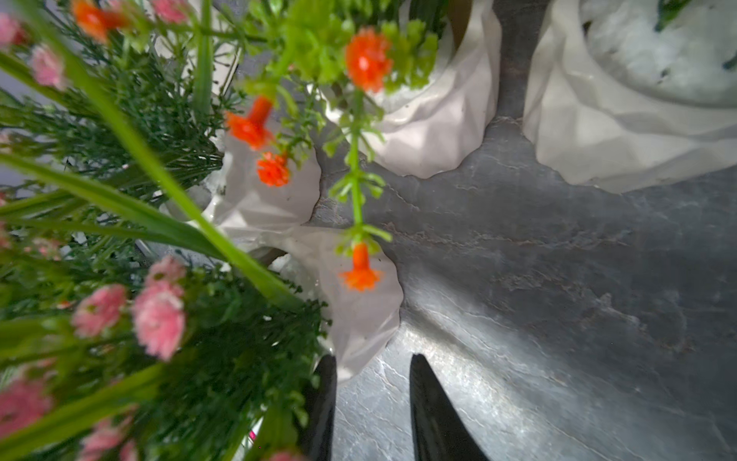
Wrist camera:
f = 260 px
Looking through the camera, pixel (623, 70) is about 7.9 cm away.
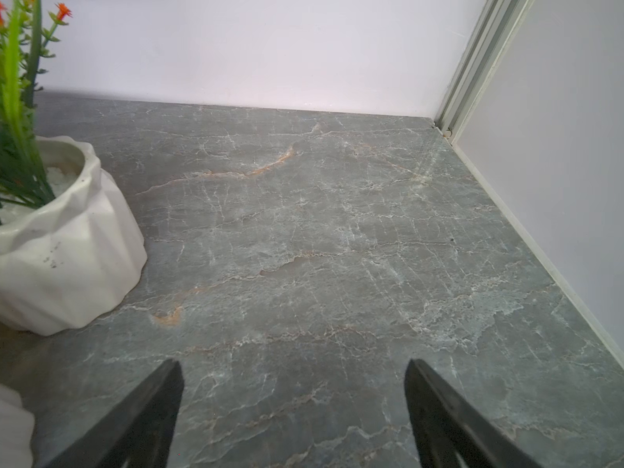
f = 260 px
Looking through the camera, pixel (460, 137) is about 41.6 cm away.
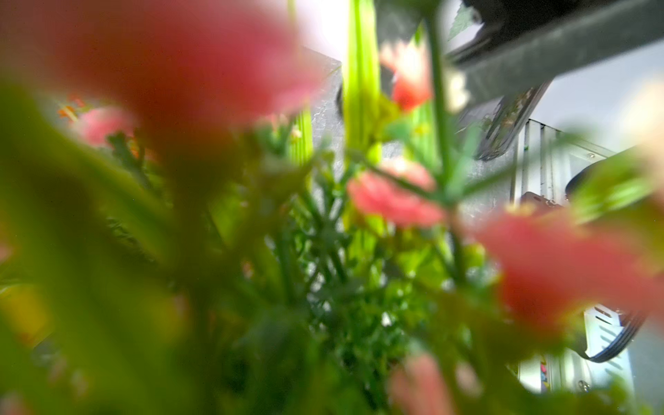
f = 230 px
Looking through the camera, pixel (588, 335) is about 24.7 cm away.
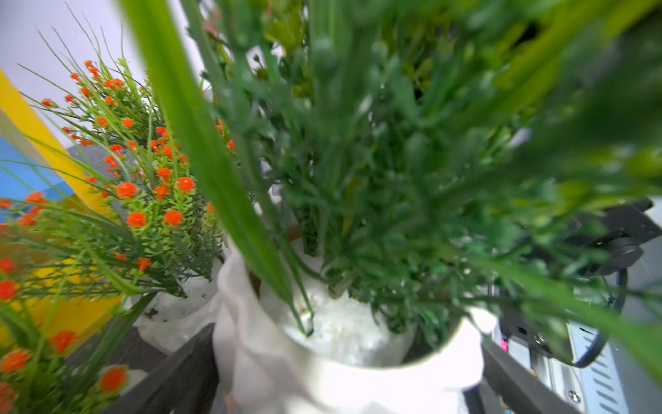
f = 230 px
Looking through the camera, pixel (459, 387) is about 6.2 cm away.
